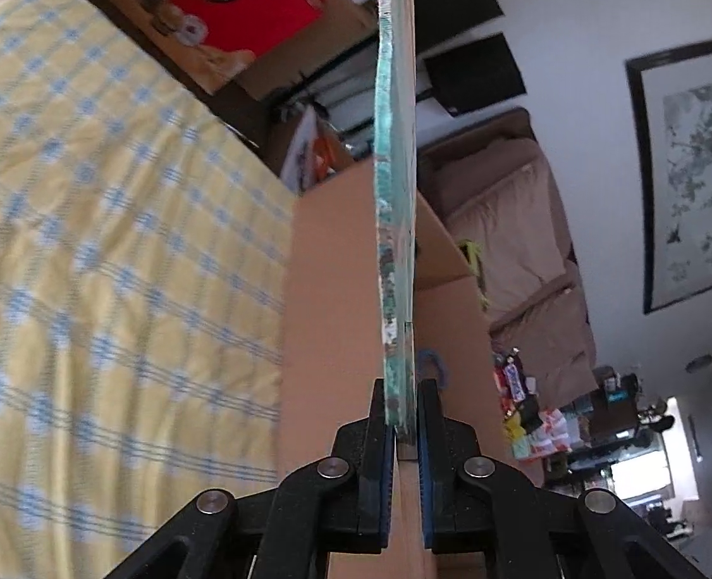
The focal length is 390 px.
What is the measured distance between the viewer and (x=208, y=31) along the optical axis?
47.3 cm

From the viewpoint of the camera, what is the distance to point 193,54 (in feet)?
1.66

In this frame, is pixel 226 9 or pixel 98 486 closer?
pixel 98 486

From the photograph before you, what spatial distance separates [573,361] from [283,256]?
1884mm

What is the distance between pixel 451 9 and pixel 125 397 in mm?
799

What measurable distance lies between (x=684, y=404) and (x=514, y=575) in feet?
16.89

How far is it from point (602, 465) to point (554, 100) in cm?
382.7

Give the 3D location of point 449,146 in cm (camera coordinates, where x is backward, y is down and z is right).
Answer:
(-112.6, -44.4, 28.2)

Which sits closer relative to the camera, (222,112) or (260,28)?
(260,28)

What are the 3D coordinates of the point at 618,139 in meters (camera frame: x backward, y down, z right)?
(-1.077, -0.540, 0.907)

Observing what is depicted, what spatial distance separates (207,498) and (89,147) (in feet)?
0.77

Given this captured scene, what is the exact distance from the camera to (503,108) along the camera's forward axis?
3.489ft

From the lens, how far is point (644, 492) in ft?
10.17

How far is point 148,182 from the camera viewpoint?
0.781 feet

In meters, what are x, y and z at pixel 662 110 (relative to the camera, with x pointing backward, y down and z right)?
(-0.934, -0.636, 1.039)

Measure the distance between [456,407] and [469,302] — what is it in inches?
5.50

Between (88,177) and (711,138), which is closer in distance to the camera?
(88,177)

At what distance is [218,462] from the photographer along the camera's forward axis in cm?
22.1

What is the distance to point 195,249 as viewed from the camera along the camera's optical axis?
26.3 centimetres

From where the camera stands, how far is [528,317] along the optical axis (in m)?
1.48

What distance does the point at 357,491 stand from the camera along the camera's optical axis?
0.256 ft

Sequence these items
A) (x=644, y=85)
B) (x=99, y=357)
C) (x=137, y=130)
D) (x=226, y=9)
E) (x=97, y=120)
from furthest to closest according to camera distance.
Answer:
(x=644, y=85) > (x=226, y=9) > (x=137, y=130) > (x=97, y=120) > (x=99, y=357)

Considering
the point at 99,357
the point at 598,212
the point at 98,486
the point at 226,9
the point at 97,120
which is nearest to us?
the point at 98,486
